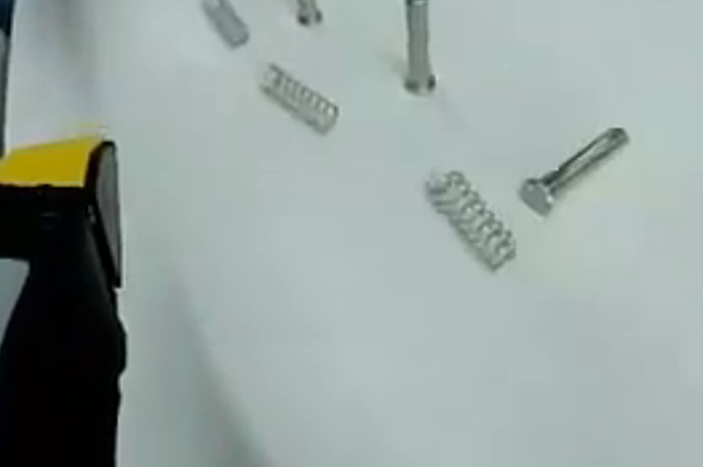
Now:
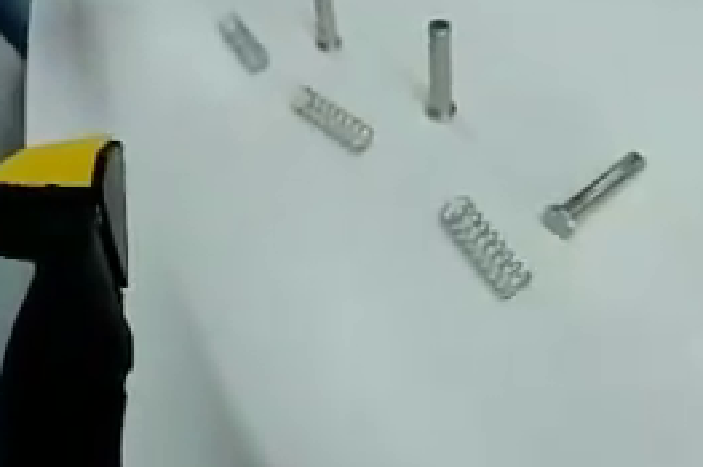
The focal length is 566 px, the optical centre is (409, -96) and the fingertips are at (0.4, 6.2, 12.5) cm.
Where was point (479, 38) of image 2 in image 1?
[460, 18]
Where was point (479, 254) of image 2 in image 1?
[466, 225]
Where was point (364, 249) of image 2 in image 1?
[343, 222]
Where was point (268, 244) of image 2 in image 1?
[246, 219]
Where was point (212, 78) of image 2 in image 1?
[195, 55]
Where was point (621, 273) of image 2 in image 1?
[605, 248]
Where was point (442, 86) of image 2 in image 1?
[420, 59]
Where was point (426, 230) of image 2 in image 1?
[411, 201]
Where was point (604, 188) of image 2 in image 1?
[585, 163]
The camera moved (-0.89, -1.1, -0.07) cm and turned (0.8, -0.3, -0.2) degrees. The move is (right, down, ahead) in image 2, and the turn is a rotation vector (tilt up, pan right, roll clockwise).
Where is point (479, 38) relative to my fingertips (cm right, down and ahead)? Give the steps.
Same point in image 1: (460, 18)
Lens distortion: too large to triangulate
Estimated depth ≈ 36.5 cm
Right of the camera ≈ 4.6 cm
Down from the camera ≈ 8.9 cm
From the fingertips = (right, down, depth) − fingertips = (4.6, 8.9, 36.5) − (0.4, 6.2, 12.5) = (4.2, 2.7, 24.0) cm
Between the fingers? no
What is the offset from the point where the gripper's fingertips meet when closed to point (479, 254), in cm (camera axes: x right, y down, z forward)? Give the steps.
Same point in image 1: (466, 225)
Lens distortion: too large to triangulate
Estimated depth ≈ 20.5 cm
Right of the camera ≈ 3.0 cm
Down from the camera ≈ 14.9 cm
From the fingertips = (right, down, depth) − fingertips = (3.0, 14.9, 20.5) − (0.4, 6.2, 12.5) = (2.6, 8.7, 8.0) cm
Between the fingers? no
